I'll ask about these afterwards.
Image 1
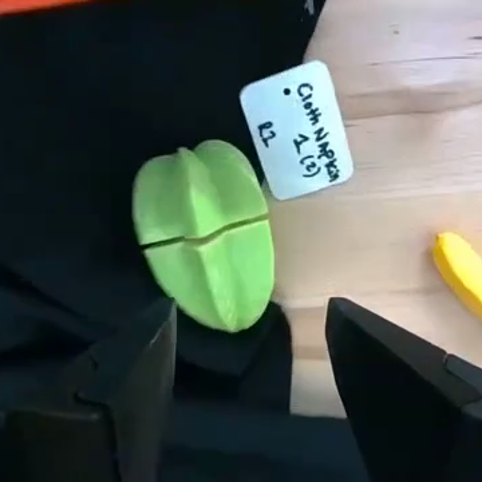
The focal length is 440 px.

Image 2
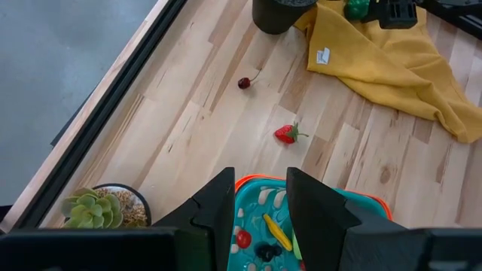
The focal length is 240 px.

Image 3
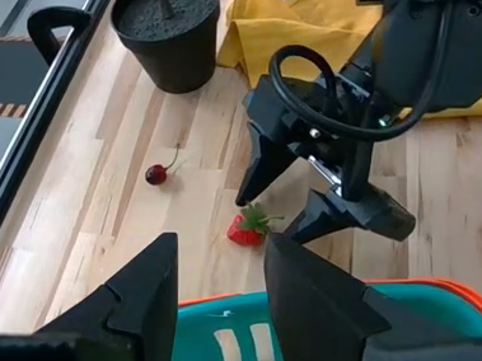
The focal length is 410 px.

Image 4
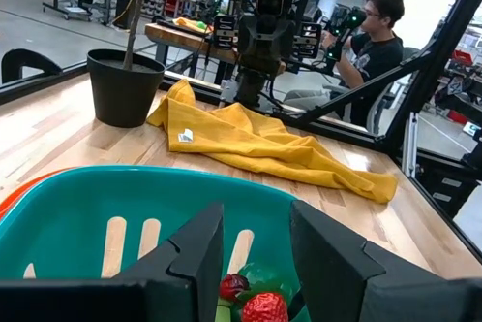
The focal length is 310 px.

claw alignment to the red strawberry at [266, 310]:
1.1 cm right, 10.5 cm down
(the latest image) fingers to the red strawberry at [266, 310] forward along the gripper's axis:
6.2 cm
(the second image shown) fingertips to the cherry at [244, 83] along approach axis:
33.3 cm
